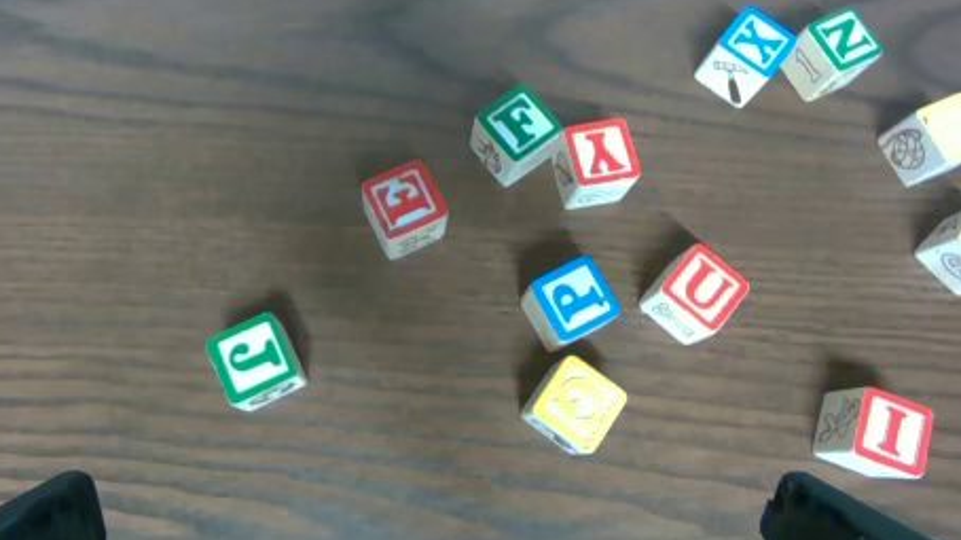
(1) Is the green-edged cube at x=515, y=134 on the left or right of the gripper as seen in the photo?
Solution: right
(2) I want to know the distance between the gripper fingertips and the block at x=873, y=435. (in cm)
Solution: 26.8 cm
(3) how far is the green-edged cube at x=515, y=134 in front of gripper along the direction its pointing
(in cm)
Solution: 23.9 cm
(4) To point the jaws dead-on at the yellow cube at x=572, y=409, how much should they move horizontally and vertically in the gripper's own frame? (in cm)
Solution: 6.0 cm to the right, 10.4 cm down
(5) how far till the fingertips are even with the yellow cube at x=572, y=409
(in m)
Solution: 0.158 m
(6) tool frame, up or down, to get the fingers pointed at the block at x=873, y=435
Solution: down
